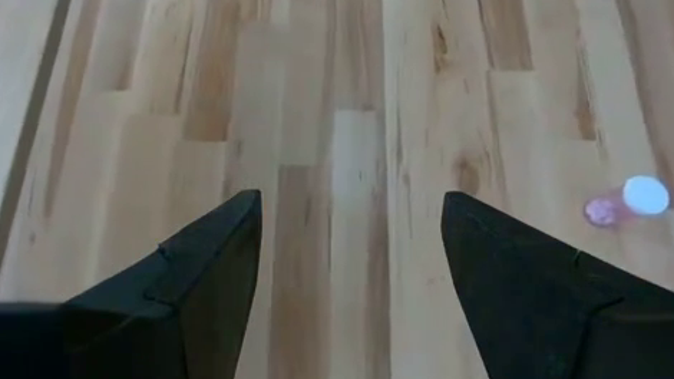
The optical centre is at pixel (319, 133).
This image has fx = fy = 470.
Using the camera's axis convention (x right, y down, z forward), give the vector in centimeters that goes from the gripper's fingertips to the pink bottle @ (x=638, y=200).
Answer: 20.5, 2.6, 20.0
